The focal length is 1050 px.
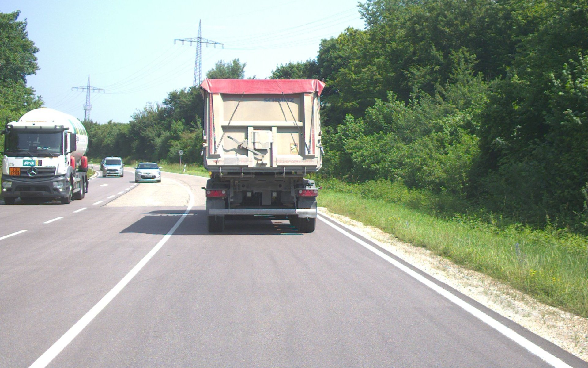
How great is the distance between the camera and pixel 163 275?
47.1ft

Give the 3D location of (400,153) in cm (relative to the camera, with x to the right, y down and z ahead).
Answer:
(512, -124, 4959)

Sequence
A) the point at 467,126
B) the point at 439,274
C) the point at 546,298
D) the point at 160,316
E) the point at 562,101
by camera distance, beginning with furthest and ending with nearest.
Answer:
the point at 467,126 > the point at 562,101 > the point at 439,274 > the point at 546,298 > the point at 160,316

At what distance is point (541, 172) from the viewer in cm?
2777

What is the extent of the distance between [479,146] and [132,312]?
28.0 meters

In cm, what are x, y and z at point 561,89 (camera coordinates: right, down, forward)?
(783, -263, 3048)

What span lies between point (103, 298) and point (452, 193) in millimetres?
26527

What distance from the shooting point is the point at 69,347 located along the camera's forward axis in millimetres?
8773

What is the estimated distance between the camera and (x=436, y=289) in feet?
42.5

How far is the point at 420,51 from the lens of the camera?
66909 millimetres

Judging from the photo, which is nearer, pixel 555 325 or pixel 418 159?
pixel 555 325

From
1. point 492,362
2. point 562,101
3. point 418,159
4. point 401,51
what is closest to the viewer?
point 492,362

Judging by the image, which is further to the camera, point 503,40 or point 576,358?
point 503,40

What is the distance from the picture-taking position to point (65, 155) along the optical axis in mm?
39111

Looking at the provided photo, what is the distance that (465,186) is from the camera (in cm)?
3737

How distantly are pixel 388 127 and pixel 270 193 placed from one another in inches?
1482

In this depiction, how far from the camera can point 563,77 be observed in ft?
89.7

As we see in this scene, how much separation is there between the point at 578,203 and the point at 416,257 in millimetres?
9625

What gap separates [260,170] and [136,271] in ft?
24.0

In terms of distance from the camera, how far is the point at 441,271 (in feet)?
52.2

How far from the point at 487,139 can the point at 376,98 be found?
32.5 meters

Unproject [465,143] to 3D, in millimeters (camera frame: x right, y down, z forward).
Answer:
(6871, -1449, 41526)

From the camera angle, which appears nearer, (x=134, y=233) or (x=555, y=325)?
(x=555, y=325)
